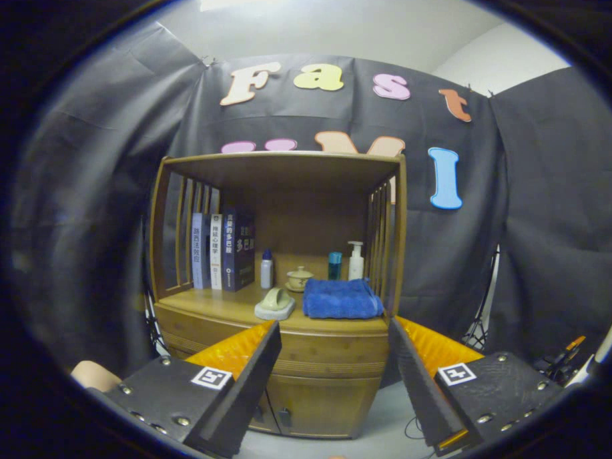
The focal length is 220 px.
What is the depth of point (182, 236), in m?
0.517
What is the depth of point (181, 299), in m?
0.451
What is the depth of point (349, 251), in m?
0.787
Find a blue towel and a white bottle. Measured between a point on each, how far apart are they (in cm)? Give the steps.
Blue towel: at (344, 299), depth ≈ 47.8 cm
White bottle: at (356, 261), depth ≈ 69.8 cm
Offset in the image plane ≈ 8.7 cm
Depth offset = 69.8 − 47.8 = 22.0 cm
Straight-line distance = √(offset in the image plane² + depth offset²) = √(8.7² + 22.0²) = 23.7 cm
